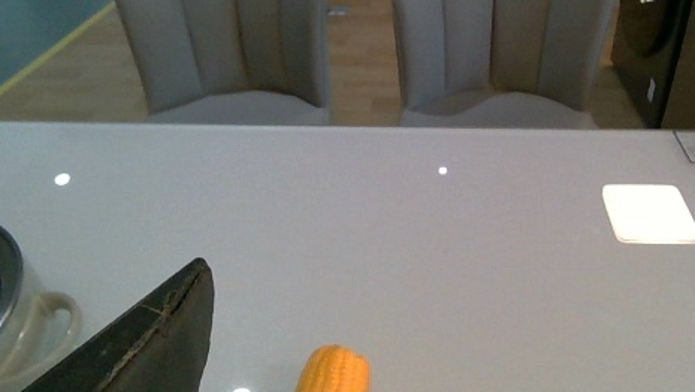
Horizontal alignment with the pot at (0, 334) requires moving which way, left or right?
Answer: left
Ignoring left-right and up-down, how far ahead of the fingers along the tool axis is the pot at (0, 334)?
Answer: 0.175m
